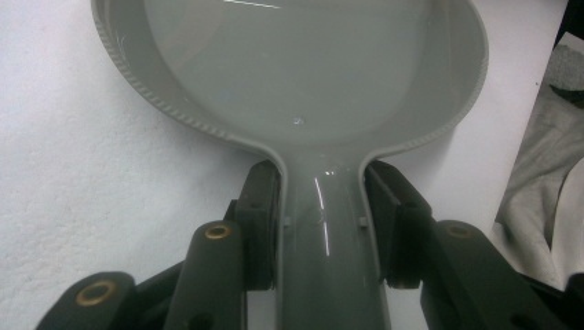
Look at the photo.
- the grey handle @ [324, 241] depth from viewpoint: 82 mm
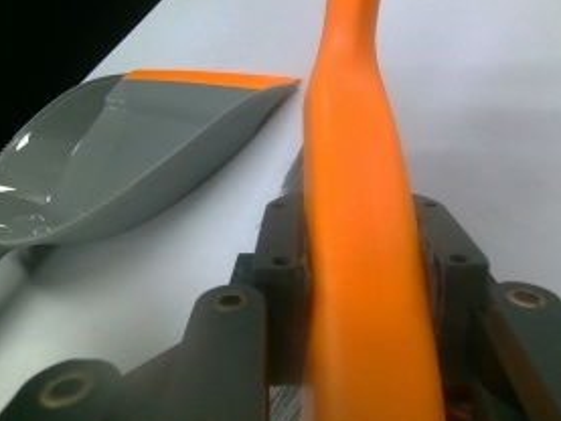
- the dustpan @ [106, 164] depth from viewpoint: 278 mm
